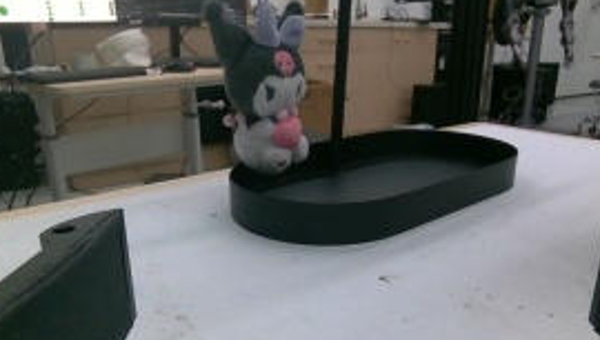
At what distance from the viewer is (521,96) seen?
11.684ft

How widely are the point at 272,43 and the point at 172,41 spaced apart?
177.7 centimetres

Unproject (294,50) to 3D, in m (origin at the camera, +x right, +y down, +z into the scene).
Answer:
(-0.004, -0.090, 0.374)

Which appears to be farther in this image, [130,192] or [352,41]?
[352,41]

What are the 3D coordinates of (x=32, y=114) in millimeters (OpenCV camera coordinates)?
(-1321, -271, 2434)

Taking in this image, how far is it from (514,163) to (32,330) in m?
0.43

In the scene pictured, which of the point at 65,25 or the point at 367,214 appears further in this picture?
the point at 65,25

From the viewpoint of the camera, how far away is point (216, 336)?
225 mm

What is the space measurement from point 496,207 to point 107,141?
181.2 cm

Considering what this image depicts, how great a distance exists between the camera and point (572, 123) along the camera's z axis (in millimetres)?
3885

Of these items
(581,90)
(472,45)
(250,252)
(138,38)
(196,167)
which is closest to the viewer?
(250,252)

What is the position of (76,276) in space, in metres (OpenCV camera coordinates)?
(-0.035, 0.017, 0.075)

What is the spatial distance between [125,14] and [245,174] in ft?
5.37

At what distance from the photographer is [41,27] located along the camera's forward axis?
157.5 centimetres

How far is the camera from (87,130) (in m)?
1.92

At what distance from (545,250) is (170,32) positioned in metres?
1.94

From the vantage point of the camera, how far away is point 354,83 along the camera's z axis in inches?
128.42

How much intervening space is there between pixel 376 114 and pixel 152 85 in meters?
2.17

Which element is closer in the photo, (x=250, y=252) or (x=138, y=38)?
(x=250, y=252)

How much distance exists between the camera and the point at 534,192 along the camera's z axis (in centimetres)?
43.2

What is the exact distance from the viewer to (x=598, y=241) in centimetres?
32.7

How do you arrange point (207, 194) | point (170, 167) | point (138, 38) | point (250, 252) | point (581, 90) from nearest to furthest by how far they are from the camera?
point (250, 252) → point (207, 194) → point (138, 38) → point (170, 167) → point (581, 90)

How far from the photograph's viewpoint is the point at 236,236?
34.1 centimetres
